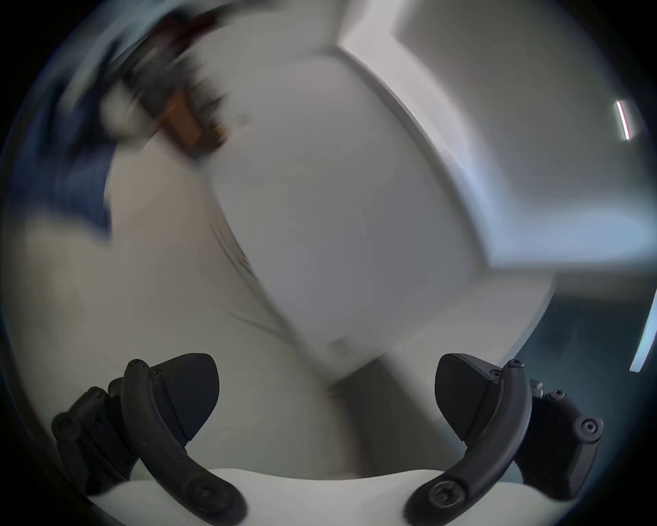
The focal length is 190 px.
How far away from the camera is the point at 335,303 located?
1.459m

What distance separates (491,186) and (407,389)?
1.942m

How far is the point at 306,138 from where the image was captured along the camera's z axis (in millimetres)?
1447

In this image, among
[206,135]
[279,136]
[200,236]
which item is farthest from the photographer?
[279,136]

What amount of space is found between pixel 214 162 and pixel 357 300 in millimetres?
1710

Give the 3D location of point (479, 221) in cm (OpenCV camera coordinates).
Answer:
(138.8, -38.2, 141.0)

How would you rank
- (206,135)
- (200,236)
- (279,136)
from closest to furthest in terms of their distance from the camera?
(200,236) → (206,135) → (279,136)

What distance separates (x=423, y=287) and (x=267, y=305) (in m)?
1.243

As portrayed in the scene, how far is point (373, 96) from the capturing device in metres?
1.507

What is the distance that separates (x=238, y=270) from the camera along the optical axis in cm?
113.5

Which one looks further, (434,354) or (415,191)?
(415,191)

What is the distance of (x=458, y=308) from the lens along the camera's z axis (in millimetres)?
1426

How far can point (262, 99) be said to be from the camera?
1.408 meters

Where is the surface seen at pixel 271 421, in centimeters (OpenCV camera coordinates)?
(-19.6, 54.4, 50.5)

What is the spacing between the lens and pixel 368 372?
1344 millimetres

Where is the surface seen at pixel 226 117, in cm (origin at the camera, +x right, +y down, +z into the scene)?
(-100.0, -142.3, 137.8)

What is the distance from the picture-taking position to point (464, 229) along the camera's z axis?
5.090ft

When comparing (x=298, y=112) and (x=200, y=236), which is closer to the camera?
(x=200, y=236)

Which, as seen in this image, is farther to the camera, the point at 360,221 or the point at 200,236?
the point at 360,221

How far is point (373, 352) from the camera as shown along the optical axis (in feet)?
4.846

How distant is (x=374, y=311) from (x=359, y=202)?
2.860 feet

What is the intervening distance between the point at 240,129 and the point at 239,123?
0.278 feet

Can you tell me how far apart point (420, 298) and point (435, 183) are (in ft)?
3.490
